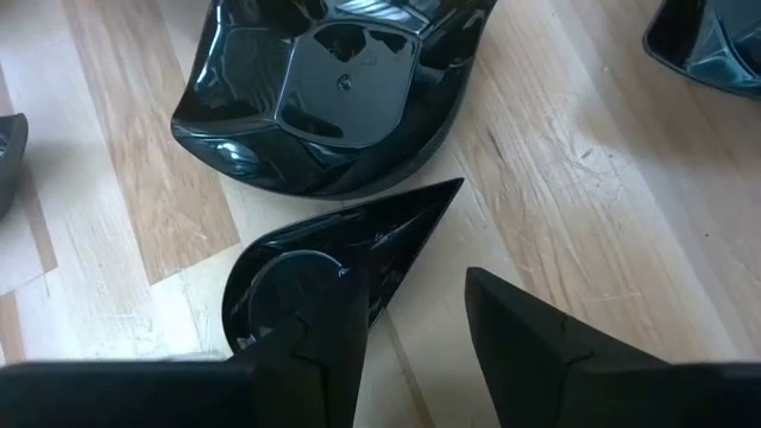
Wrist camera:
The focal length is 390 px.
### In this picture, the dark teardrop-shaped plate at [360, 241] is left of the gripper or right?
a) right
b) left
b

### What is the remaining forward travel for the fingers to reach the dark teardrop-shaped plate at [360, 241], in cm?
0.9 centimeters

